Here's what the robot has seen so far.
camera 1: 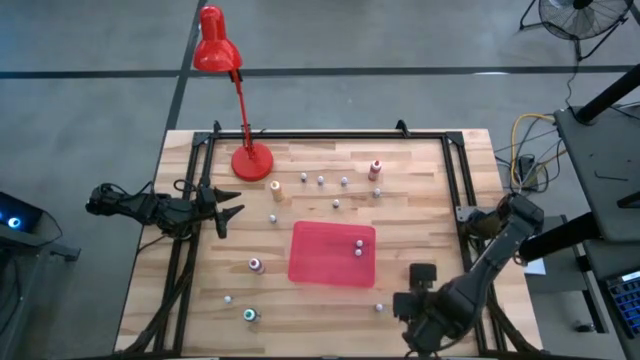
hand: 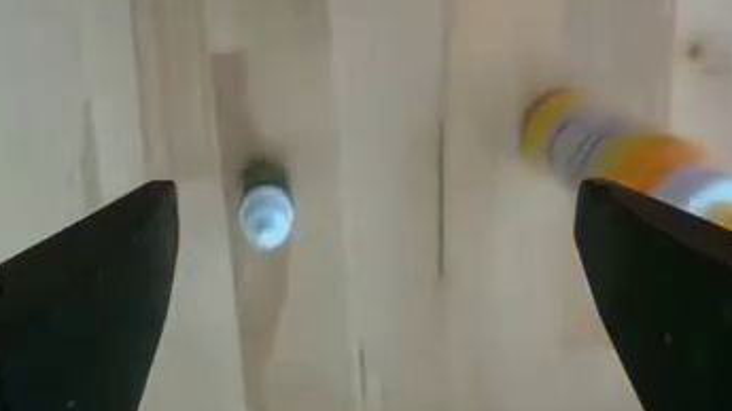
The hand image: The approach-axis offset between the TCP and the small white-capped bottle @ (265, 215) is 10.4 centimetres.
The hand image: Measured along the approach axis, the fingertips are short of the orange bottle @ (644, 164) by 8.5 centimetres.
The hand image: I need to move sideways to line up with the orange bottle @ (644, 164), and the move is 7.9 centimetres right.
